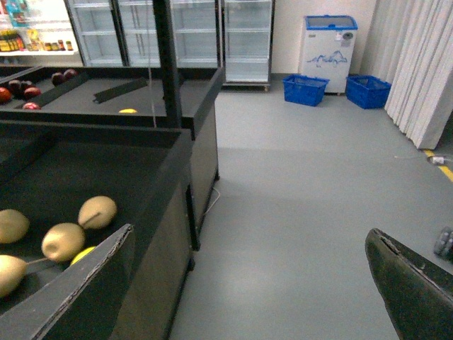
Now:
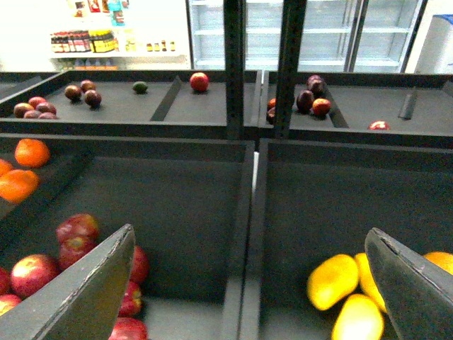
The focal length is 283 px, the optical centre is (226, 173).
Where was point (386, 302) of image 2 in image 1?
on the gripper
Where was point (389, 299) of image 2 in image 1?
on the gripper
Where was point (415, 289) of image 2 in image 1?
on the gripper
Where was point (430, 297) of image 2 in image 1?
on the gripper
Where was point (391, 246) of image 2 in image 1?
on the gripper
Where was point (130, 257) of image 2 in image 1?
on the gripper
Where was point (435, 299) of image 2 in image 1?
on the gripper
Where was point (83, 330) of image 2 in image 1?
on the gripper
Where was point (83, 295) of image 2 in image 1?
on the gripper
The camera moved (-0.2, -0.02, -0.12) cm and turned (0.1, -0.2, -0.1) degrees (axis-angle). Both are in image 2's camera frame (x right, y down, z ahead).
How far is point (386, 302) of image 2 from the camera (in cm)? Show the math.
In image 1: it moves with the camera, so can't triangulate
Depth by eye ≈ 8.9 cm
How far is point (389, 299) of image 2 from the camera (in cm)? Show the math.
In image 1: it moves with the camera, so can't triangulate
Depth by eye ≈ 8.8 cm
